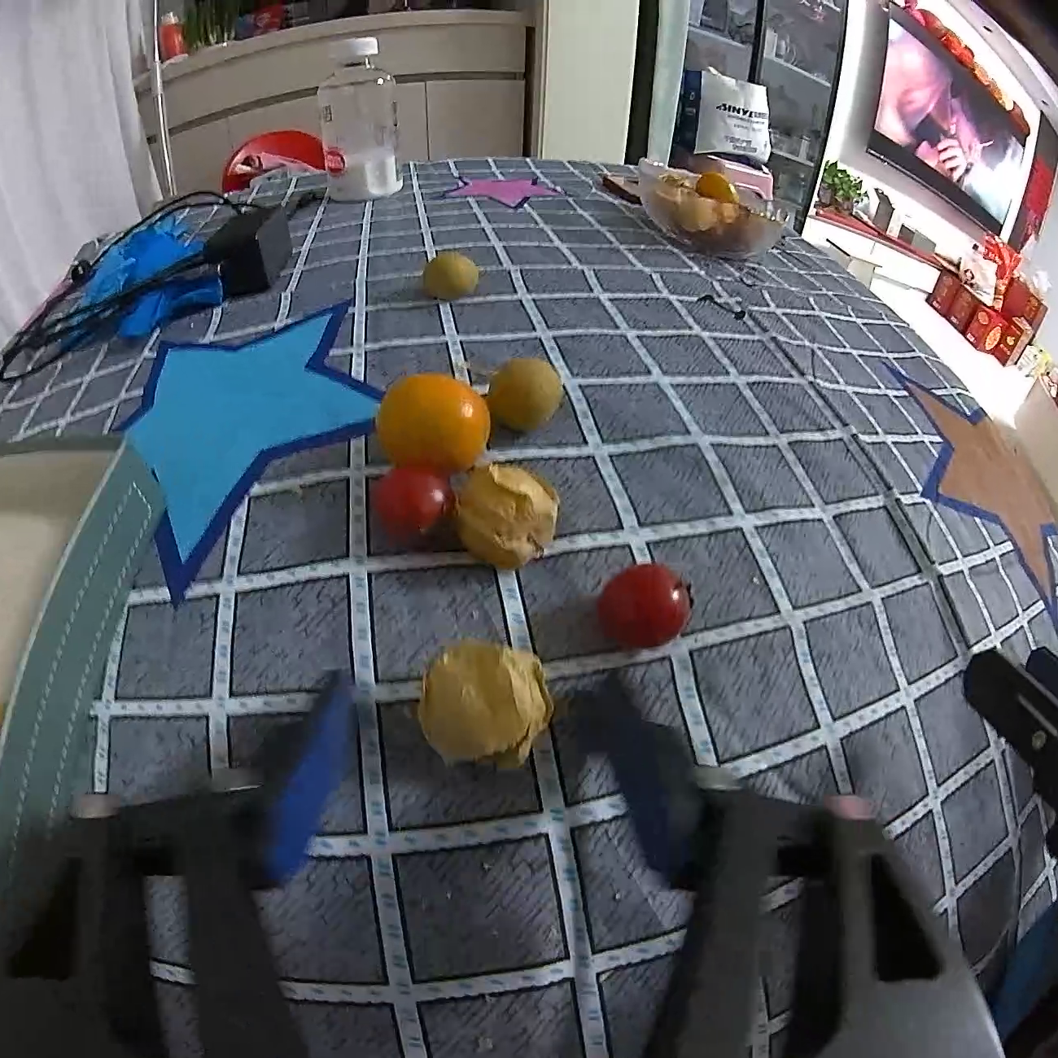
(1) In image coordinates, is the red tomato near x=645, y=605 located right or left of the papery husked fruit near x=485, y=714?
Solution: right
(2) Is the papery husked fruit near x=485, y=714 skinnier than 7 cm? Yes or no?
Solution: yes
